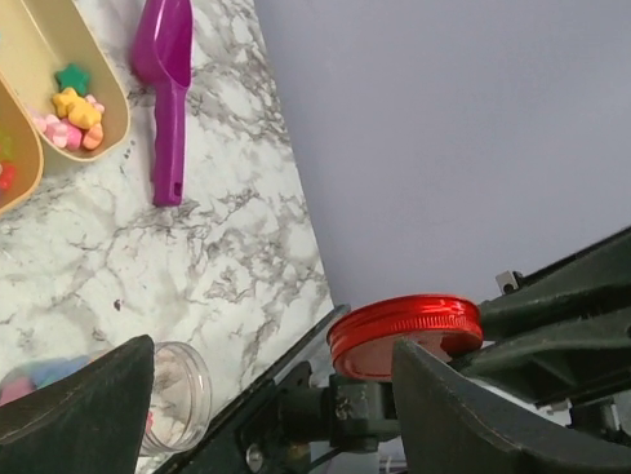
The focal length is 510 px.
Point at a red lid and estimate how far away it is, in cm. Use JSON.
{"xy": [443, 323], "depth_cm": 18.8}
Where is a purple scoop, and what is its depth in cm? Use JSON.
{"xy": [163, 45], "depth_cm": 47.3}
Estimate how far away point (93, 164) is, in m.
0.42
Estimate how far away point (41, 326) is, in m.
0.35
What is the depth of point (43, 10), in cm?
37.3
